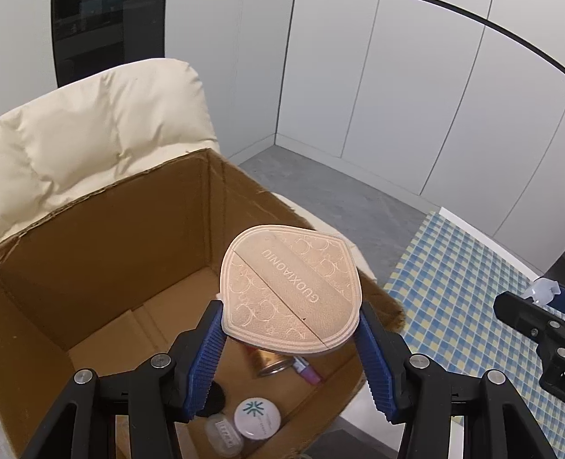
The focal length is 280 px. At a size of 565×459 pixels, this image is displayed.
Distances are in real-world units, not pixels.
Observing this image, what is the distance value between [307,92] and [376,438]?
57.43 inches

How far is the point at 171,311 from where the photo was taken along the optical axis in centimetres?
37.6

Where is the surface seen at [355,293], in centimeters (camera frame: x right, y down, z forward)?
(3.1, 2.7, 11.3)

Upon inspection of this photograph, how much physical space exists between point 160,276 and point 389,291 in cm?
35.2

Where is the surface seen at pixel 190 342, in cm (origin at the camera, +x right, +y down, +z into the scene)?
(-3.2, 3.9, 8.7)

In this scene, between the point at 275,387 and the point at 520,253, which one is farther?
the point at 520,253

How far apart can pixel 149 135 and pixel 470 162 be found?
127.1 cm

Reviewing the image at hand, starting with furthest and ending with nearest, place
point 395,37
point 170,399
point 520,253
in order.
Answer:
point 520,253 → point 395,37 → point 170,399

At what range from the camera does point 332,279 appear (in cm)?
11.7

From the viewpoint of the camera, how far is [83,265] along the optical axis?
10.00 inches

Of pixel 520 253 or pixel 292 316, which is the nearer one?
pixel 292 316

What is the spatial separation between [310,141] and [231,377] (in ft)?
4.55

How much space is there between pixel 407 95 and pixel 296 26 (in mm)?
657

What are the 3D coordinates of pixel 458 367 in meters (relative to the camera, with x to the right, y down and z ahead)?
(0.263, 0.205, 0.315)

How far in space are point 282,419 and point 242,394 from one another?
6.1 centimetres

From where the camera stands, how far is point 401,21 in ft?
2.82

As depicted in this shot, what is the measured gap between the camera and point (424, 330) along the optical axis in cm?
36.1

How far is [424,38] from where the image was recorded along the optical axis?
851 millimetres

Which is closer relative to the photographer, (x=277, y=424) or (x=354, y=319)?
(x=354, y=319)

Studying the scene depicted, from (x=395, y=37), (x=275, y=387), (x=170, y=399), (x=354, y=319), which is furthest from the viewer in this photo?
(x=395, y=37)

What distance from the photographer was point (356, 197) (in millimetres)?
1357

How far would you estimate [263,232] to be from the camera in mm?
134

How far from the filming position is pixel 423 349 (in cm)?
33.7
